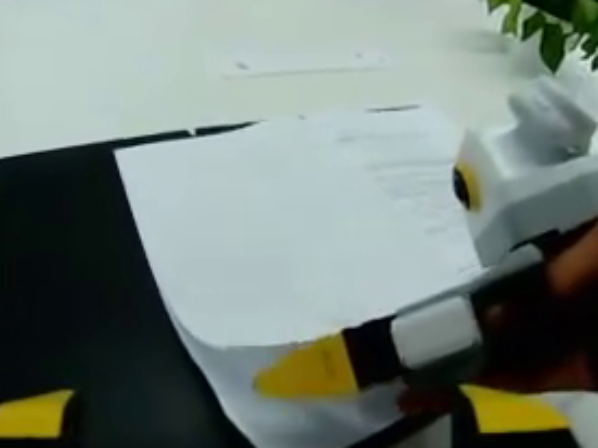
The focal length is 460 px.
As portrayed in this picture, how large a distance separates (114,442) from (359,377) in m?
0.13

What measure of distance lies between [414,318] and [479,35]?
1006mm

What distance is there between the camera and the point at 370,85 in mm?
580

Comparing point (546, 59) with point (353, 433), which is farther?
point (546, 59)

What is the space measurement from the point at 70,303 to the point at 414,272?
0.23 metres

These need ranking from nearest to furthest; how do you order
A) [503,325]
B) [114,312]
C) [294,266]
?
1. [503,325]
2. [114,312]
3. [294,266]

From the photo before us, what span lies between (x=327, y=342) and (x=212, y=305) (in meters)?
0.10

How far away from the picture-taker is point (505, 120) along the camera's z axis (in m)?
0.59

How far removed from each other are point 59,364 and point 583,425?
13.05 inches

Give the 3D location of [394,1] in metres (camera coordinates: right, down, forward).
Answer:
(0.252, -0.562, 1.055)

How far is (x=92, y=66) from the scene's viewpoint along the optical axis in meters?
0.49

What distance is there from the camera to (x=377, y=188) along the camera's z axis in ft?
1.27

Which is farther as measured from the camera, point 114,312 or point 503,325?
point 114,312

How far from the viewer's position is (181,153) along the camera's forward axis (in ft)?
1.27

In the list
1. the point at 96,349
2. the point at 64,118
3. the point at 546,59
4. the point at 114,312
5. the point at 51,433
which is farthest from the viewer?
the point at 546,59

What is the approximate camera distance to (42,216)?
0.986 ft

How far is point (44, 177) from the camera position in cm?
33.3

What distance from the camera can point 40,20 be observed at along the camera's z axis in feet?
1.97

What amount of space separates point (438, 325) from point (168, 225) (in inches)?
8.32

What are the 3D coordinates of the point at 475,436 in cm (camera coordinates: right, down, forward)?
(4.4, 5.2, 9.8)

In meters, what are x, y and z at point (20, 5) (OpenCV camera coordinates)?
(-0.502, -0.390, 0.650)

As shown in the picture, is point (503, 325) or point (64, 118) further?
point (64, 118)

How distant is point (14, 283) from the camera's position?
0.25 metres
